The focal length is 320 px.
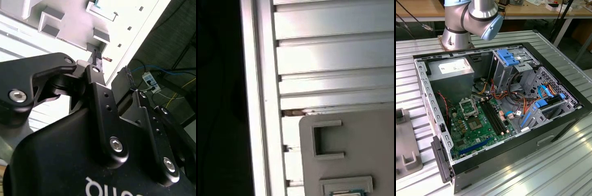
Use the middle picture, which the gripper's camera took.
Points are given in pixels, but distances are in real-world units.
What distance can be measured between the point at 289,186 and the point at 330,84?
0.413 ft

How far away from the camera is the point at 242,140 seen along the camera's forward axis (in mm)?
1242

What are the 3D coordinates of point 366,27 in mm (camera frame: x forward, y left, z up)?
(367, -80, 79)

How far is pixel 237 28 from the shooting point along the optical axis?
4.229 feet

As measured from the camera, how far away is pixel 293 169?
36.2 cm

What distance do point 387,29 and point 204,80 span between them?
102.3 cm

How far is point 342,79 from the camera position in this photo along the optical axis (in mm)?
365

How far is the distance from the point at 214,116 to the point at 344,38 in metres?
0.975

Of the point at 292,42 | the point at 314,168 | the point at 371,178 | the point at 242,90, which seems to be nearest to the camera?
the point at 371,178

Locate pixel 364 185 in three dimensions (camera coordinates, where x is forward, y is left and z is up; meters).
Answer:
(0.333, -0.073, -0.093)

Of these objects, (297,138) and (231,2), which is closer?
(297,138)

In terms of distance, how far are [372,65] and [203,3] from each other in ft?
3.603

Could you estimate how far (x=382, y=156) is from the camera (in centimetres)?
34.3

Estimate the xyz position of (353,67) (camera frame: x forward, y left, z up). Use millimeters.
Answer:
(365, -65, 34)

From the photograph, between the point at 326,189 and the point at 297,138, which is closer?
the point at 326,189

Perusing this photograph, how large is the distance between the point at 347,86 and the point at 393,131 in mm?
73

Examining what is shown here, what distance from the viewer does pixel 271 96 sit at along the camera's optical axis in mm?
374

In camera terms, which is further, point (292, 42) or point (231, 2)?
point (231, 2)

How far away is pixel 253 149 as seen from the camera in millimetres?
371

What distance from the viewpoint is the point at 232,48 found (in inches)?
50.53

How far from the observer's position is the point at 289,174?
0.362 metres

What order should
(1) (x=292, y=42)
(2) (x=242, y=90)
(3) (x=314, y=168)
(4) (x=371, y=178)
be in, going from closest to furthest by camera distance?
(4) (x=371, y=178), (3) (x=314, y=168), (1) (x=292, y=42), (2) (x=242, y=90)

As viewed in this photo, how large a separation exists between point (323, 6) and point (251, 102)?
13.6cm
